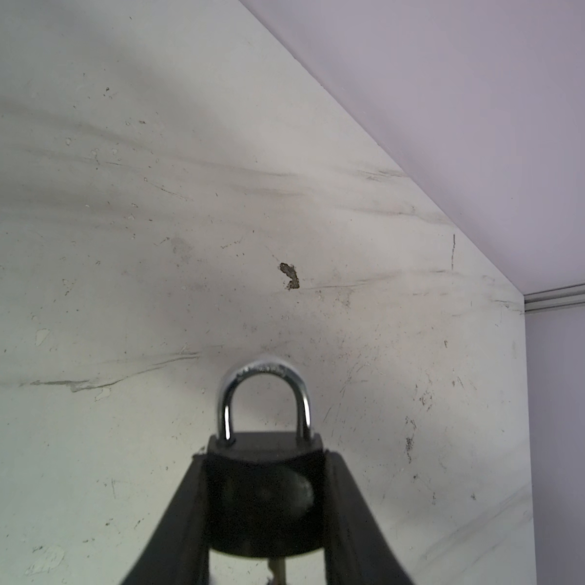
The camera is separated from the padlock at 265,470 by 8.0cm.
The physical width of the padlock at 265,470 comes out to 3.0cm.
